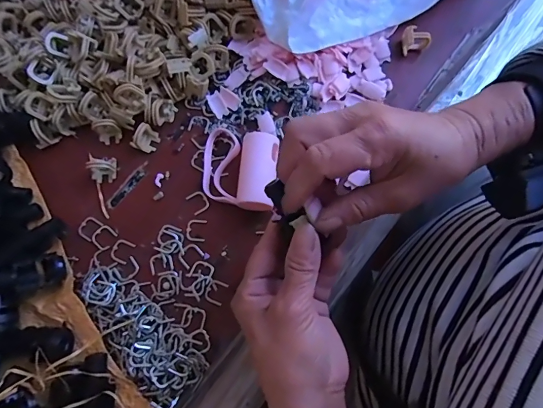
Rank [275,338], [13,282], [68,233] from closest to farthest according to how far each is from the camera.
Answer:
[275,338]
[13,282]
[68,233]

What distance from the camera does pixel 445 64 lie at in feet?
1.19

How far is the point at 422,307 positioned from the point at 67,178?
0.32 meters

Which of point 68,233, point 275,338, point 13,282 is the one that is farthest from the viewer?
point 68,233

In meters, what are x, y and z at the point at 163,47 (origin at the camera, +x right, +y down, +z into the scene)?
(-0.098, -0.141, 0.339)

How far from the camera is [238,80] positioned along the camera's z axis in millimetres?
354

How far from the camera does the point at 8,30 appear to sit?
0.36 meters

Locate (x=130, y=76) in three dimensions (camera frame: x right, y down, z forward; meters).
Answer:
(-0.120, -0.109, 0.321)

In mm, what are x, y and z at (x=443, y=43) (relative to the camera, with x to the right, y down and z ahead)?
(167, -155, 362)

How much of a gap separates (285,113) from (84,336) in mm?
254

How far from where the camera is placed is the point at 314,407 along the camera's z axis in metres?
0.21

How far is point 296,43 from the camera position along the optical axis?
33.9 centimetres

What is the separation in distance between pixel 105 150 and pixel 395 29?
0.30 meters

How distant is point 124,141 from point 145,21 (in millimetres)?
111

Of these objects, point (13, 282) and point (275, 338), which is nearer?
point (275, 338)

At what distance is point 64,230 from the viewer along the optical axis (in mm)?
322

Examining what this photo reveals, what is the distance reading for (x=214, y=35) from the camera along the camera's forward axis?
1.179 feet

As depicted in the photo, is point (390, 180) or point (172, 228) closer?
point (390, 180)

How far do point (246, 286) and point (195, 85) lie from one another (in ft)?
0.64

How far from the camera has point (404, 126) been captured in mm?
198

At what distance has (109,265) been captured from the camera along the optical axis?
12.49 inches
